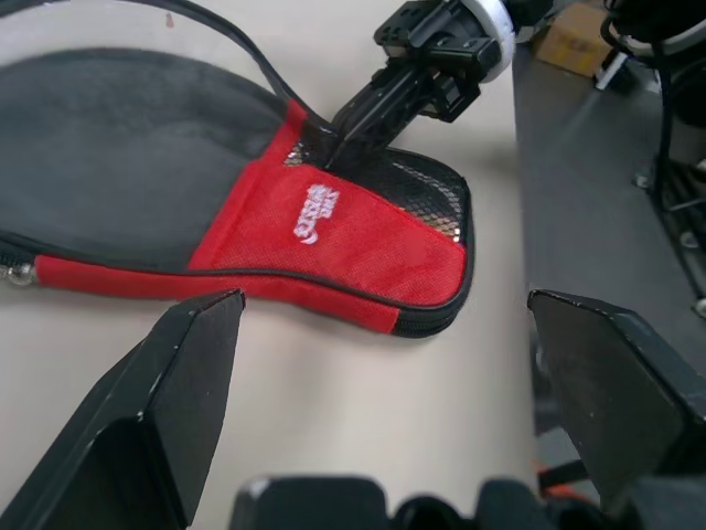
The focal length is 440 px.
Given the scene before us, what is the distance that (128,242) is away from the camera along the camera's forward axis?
198mm

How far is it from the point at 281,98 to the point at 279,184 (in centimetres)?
7.9

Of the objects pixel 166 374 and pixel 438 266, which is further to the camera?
pixel 438 266

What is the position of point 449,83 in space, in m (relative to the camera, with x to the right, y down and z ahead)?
(0.051, -0.098, 0.235)

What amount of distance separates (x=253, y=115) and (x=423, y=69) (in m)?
0.10

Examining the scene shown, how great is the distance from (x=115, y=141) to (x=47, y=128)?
1.26 inches

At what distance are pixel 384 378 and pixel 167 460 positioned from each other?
150 mm

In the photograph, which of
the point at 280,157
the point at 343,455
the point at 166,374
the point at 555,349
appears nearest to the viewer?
the point at 166,374

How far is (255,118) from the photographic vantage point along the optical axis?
10.46 inches

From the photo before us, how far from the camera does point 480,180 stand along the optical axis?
1.032 ft

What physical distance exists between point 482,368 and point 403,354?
41 millimetres

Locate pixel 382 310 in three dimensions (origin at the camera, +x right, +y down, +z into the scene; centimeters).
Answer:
(1.2, 2.0, 19.7)

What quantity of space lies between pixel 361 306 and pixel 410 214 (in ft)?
0.21

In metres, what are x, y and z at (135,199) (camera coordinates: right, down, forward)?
(-0.108, -0.033, 0.214)

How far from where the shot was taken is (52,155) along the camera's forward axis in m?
0.21

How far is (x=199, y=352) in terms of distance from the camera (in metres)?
0.07

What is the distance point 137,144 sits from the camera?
23.4 centimetres

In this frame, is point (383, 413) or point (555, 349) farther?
point (383, 413)

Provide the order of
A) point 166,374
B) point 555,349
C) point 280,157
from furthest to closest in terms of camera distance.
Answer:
point 280,157, point 555,349, point 166,374

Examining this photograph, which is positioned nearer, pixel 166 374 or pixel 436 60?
pixel 166 374

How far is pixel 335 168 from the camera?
0.808 feet

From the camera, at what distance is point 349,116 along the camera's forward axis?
0.815ft

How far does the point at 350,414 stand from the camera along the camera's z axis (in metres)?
0.19
